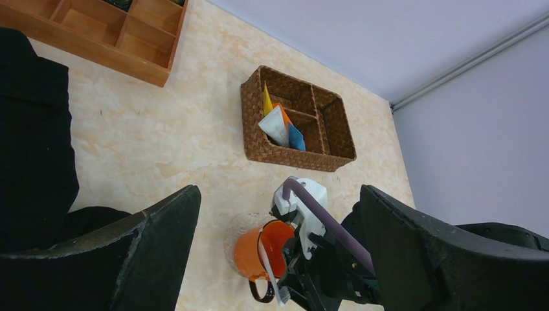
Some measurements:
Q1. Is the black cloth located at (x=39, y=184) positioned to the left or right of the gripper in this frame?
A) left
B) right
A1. A) left

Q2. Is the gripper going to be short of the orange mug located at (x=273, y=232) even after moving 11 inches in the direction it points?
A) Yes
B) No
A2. B) No

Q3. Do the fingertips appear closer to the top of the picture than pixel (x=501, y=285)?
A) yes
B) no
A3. A) yes

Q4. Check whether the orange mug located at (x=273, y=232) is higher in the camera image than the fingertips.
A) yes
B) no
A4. B) no

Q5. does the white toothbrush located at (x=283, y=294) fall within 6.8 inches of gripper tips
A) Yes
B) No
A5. B) No

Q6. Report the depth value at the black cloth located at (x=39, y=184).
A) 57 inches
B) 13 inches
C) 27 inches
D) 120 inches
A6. B) 13 inches

